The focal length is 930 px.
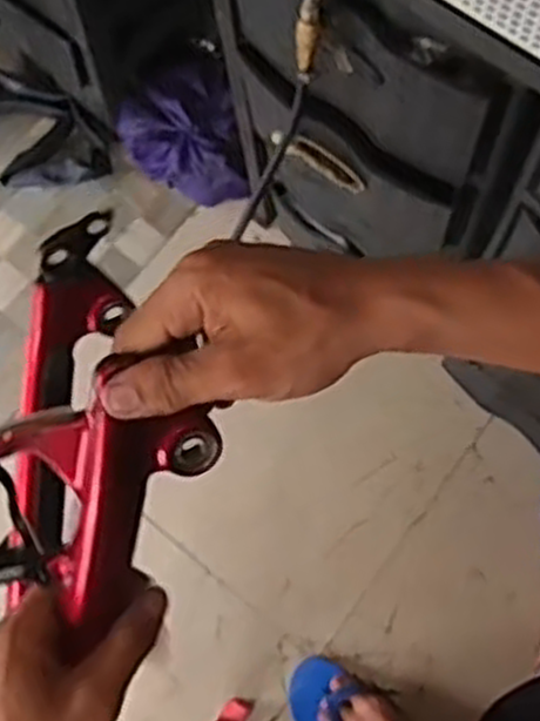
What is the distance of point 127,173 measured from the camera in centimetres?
159.2

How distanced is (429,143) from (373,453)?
0.705 meters

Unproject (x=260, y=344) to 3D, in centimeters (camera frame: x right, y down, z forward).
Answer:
(-0.4, -0.8, 39.2)

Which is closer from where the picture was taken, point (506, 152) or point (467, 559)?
point (506, 152)

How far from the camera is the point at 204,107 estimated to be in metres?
1.502

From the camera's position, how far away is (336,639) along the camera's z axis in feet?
4.646

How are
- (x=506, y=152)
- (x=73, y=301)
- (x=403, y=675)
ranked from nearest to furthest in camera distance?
(x=73, y=301) → (x=506, y=152) → (x=403, y=675)

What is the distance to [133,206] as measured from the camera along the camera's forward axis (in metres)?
1.590

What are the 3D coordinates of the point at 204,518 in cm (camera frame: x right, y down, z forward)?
(-9.6, 23.3, 144.6)

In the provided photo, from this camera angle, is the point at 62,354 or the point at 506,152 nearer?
the point at 62,354

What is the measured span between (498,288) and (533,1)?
0.955 feet

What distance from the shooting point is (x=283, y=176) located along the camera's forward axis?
1343 mm

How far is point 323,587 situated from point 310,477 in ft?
0.535

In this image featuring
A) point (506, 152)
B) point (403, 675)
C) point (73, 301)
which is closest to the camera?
point (73, 301)

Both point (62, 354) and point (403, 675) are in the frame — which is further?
point (403, 675)

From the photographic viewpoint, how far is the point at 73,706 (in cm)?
45.2

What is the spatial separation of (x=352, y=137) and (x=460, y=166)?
0.460 ft

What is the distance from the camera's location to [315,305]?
38.8 centimetres

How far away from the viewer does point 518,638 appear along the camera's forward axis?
1.383m

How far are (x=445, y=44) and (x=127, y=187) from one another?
0.963m

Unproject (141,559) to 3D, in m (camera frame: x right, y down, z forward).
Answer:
(-0.184, 0.283, 1.403)

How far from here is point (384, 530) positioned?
1.449 m

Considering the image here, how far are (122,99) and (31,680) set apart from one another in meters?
1.257
